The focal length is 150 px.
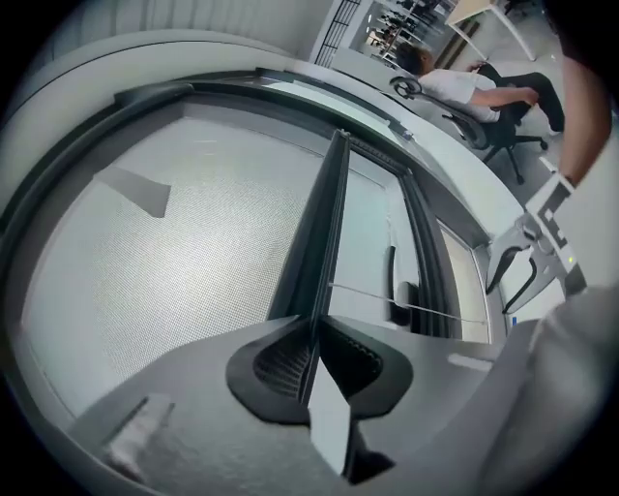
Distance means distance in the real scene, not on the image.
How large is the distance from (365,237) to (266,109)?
41.7 cm

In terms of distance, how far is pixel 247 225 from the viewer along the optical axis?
0.673 ft

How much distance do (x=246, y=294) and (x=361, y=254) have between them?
194 millimetres

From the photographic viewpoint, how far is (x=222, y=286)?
156 mm

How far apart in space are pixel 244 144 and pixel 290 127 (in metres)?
0.135

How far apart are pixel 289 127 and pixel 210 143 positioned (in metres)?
0.209

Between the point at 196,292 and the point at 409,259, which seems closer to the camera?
the point at 196,292

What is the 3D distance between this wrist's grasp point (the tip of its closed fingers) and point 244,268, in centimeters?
11.5

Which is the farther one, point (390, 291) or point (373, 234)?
point (373, 234)

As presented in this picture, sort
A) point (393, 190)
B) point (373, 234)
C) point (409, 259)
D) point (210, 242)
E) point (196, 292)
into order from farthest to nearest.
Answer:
point (393, 190) → point (373, 234) → point (409, 259) → point (210, 242) → point (196, 292)

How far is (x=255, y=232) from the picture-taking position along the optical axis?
205 mm

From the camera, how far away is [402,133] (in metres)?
1.306

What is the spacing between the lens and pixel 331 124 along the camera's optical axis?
33.4 cm

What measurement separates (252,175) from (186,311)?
9.74 inches

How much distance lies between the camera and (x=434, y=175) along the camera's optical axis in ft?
1.237

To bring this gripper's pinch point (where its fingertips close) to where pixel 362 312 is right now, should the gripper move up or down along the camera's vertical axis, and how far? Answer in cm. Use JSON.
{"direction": "down", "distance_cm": 4.8}

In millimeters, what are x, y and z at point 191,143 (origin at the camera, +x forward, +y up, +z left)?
(251, 238, 285)

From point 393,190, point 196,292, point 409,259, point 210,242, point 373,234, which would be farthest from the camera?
point 393,190

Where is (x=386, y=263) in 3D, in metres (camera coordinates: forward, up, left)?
(0.225, -0.033, -0.125)

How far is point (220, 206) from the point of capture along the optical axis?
0.667 ft

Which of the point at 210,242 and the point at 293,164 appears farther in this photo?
the point at 293,164

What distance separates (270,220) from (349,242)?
5.54 inches

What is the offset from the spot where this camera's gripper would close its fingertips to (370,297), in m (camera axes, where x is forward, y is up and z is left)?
(0.102, -0.033, -0.086)

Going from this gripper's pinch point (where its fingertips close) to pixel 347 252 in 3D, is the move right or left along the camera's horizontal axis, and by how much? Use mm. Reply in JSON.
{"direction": "right", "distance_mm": 55}

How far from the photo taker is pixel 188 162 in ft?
0.729

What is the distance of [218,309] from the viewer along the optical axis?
0.142 m

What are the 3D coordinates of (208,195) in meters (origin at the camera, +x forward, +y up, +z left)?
(0.205, 0.078, 0.168)
